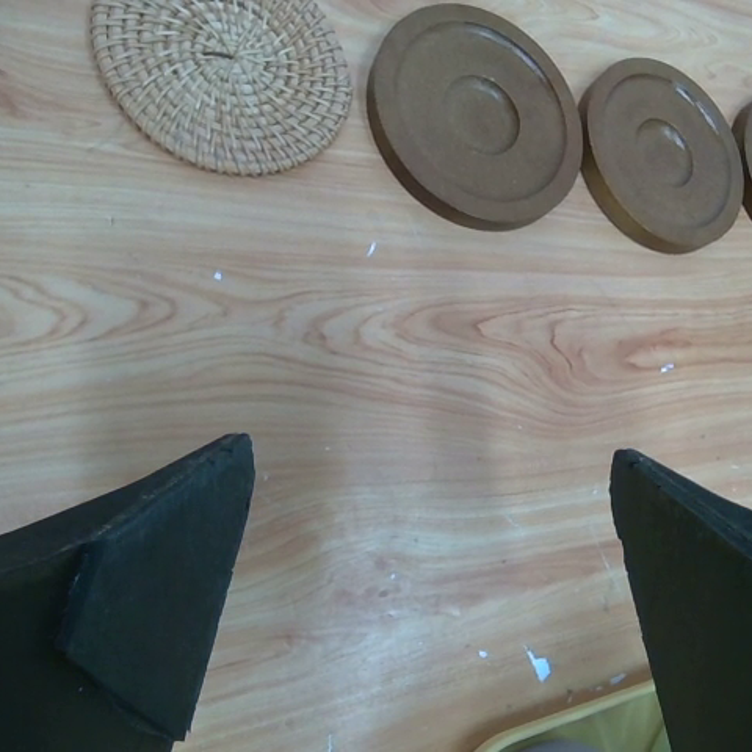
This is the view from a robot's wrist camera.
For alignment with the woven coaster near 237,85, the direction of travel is left.
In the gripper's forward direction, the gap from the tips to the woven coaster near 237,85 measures 16.3 cm.
